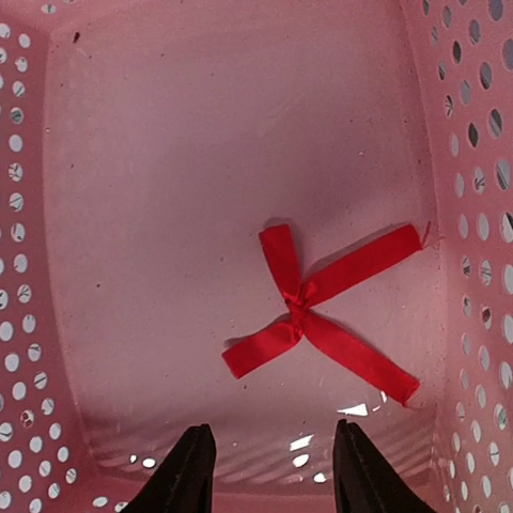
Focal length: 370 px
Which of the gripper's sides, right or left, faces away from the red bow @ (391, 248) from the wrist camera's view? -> left
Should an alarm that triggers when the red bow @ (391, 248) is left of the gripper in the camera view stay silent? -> yes
